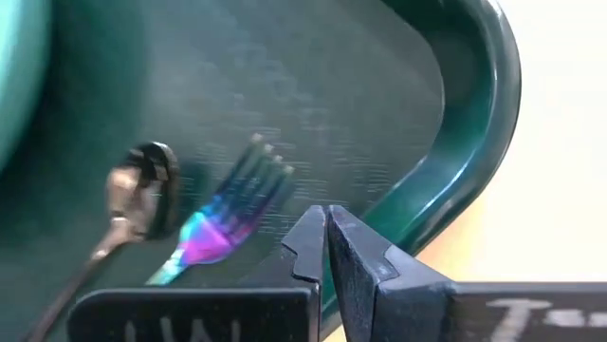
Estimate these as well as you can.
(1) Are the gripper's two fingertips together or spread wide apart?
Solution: Together
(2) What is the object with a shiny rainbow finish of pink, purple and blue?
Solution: It is a fork.
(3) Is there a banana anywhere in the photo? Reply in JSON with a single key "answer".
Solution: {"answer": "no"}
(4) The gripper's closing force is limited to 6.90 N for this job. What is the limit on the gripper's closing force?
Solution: The closing force is limited to 6.90 N.
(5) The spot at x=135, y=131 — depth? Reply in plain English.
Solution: In camera coordinates, the spot at x=135, y=131 has a depth of 16.6 centimeters.
